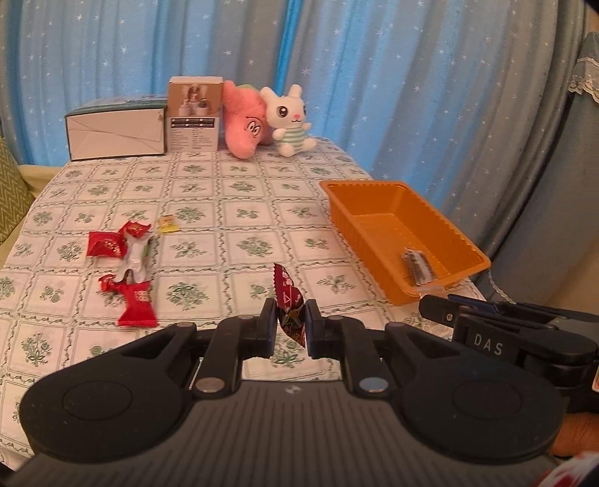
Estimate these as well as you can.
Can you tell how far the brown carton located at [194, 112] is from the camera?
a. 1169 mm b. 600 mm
b
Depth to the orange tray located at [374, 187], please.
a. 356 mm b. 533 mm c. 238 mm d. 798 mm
b
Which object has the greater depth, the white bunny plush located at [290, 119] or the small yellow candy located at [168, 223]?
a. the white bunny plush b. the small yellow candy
a
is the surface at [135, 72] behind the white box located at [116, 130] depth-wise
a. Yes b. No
a
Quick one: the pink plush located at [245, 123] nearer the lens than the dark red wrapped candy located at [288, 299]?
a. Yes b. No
b
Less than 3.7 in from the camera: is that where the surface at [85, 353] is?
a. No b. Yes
a
